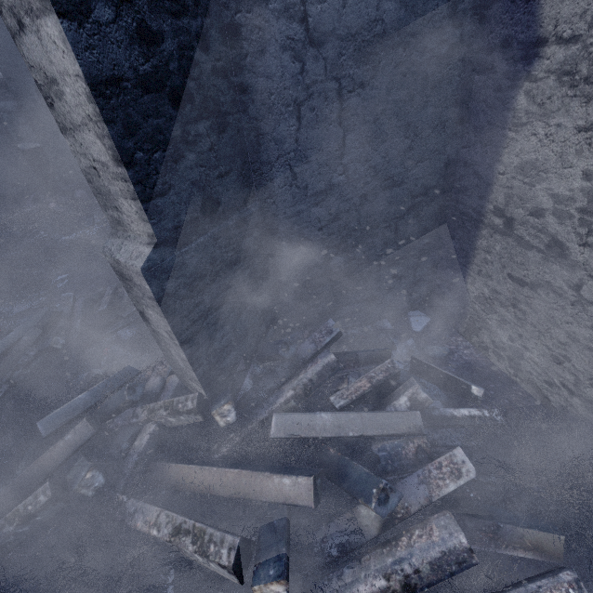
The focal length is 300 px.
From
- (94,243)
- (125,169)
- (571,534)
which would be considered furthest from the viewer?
(94,243)

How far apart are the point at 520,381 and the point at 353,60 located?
154 inches

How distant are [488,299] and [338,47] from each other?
3.16 meters

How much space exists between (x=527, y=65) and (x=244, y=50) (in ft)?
7.88

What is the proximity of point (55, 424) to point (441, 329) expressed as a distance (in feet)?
16.6

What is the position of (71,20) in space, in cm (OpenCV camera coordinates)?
(-114, -139, 150)

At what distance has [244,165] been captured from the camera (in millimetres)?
2779

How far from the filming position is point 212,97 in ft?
7.50

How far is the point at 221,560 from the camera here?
6.72ft

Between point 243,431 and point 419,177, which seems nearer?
point 243,431

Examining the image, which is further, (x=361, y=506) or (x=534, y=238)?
(x=534, y=238)

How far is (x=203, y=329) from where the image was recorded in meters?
2.80

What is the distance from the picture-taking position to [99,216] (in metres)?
9.89

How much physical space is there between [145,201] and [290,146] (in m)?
1.47

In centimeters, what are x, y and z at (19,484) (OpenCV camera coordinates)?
(-264, 179, 283)

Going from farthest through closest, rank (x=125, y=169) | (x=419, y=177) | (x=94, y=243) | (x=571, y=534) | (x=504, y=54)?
(x=94, y=243), (x=419, y=177), (x=504, y=54), (x=571, y=534), (x=125, y=169)

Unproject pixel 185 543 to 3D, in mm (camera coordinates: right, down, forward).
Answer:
(-835, 1855, 2237)

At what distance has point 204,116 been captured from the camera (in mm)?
2266

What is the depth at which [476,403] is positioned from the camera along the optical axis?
328 cm

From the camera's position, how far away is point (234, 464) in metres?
2.80

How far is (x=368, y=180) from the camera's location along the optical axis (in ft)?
10.8

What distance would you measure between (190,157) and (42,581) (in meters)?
3.52

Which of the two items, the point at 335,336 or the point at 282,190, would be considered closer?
the point at 282,190
